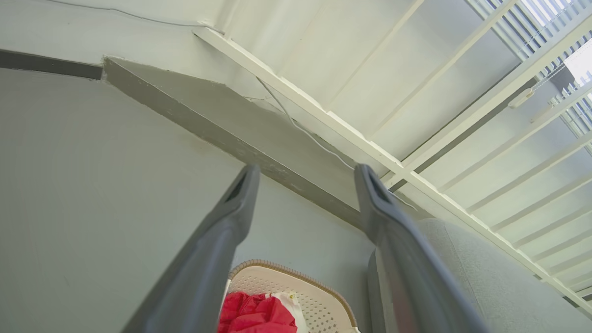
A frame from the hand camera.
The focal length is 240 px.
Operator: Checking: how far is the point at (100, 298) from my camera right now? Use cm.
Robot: about 38.4 cm
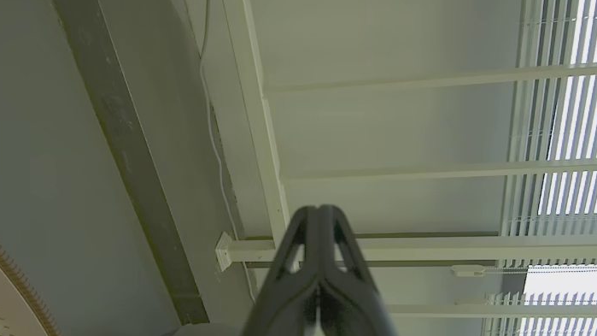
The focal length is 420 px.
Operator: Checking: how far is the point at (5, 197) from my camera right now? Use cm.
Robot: about 53.3 cm
